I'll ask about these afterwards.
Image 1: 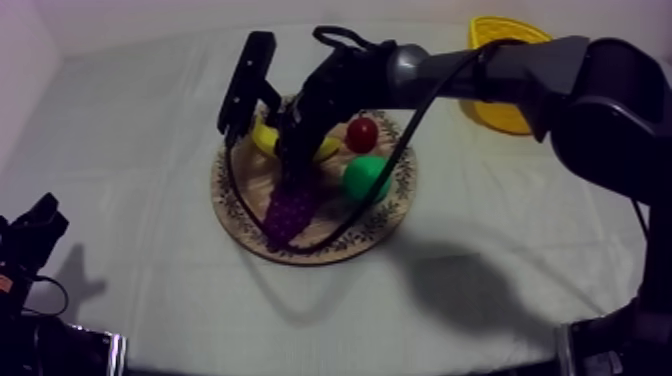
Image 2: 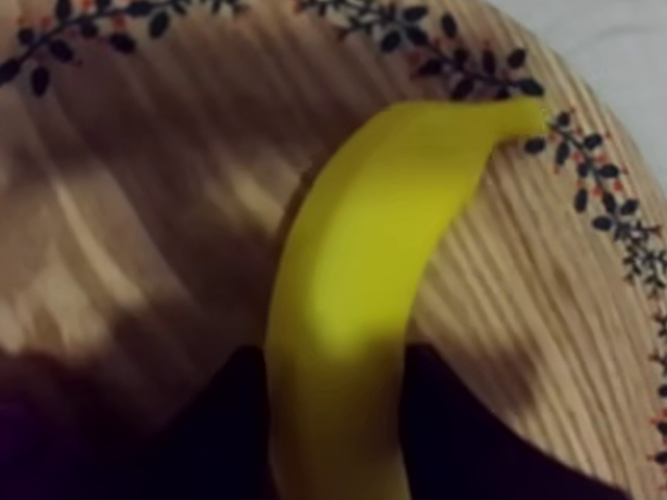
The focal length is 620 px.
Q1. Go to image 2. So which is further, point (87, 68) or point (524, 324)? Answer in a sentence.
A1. Out of point (87, 68) and point (524, 324), the one further from the camera is point (524, 324).

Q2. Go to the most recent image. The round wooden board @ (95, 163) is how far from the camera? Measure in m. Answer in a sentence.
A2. The round wooden board @ (95, 163) is at a depth of 0.142 m.

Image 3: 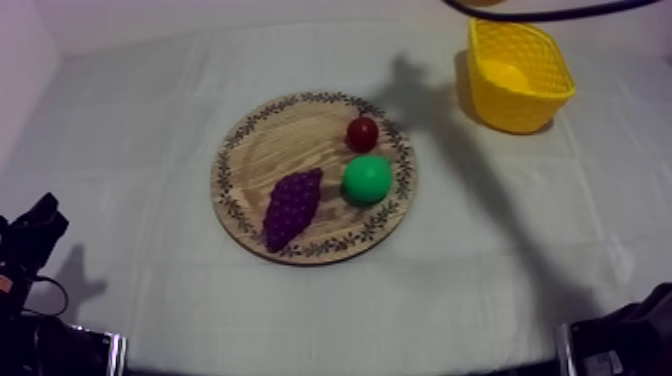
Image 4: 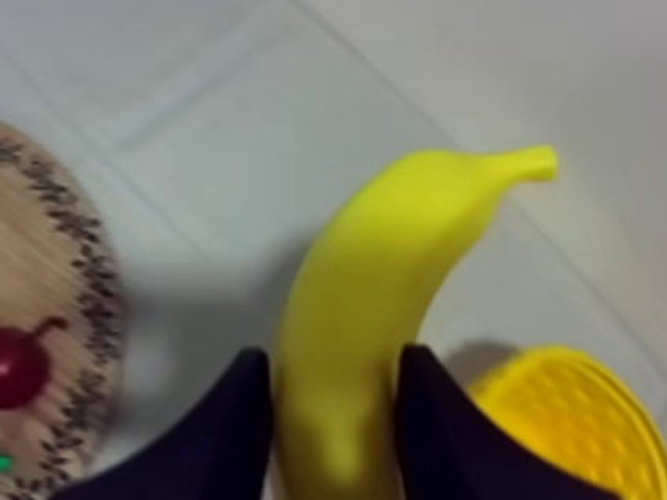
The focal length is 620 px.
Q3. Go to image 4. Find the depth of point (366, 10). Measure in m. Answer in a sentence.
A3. The estimated depth of point (366, 10) from the camera is 0.444 m.

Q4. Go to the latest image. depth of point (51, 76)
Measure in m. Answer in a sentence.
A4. Point (51, 76) lies at roughly 0.393 m from the camera.

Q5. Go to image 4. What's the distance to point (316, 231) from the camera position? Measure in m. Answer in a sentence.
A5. The estimated depth of point (316, 231) from the camera is 0.413 m.

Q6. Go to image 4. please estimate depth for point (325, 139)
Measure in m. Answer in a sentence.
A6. Seen from the camera, point (325, 139) lies at a depth of 0.436 m.

